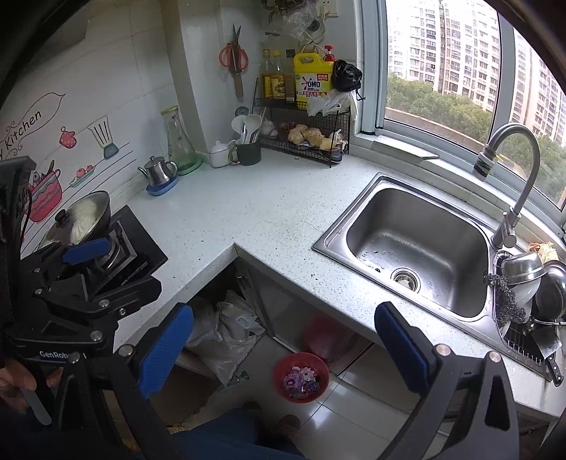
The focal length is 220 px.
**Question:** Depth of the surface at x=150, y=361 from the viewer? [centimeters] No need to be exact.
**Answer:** 7 cm

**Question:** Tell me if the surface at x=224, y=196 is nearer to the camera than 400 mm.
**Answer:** No

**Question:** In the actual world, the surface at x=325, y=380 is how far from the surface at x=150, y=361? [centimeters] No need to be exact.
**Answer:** 89 cm

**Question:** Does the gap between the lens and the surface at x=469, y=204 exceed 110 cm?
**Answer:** No

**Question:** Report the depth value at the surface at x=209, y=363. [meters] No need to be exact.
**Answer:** 0.80 m

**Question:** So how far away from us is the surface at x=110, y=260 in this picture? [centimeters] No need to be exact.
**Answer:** 44 cm

